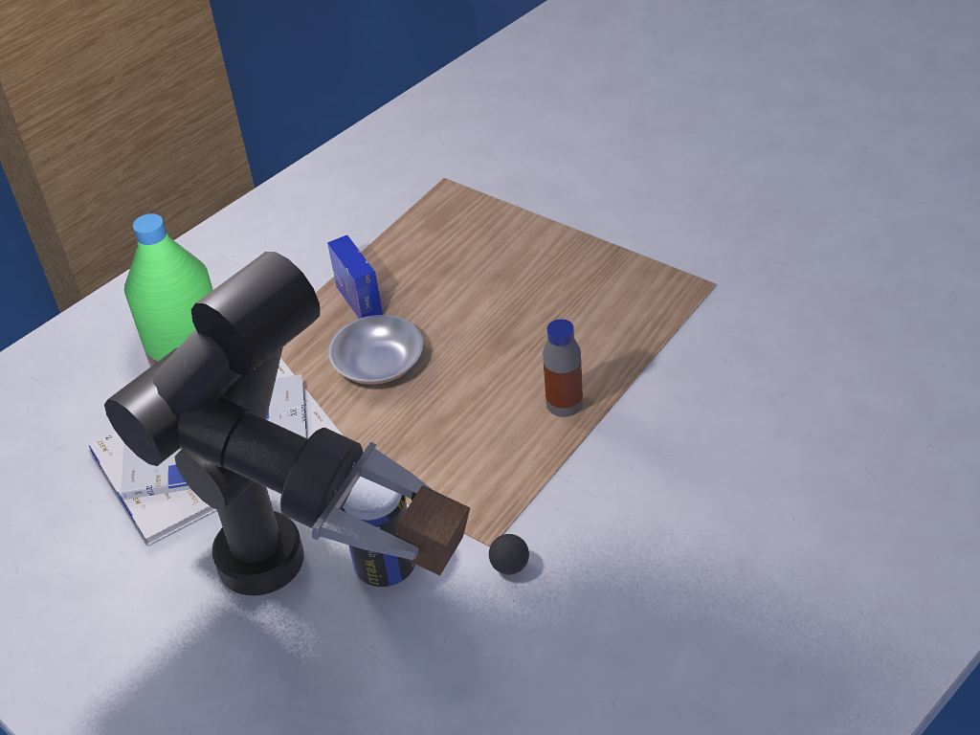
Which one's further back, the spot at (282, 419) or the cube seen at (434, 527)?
The spot at (282, 419)
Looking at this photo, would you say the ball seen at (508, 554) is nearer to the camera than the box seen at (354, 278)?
Yep
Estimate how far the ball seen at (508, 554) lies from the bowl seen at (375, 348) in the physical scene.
0.39 m
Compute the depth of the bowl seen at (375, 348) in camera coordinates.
1.75 m
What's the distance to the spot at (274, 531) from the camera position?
1.49 m
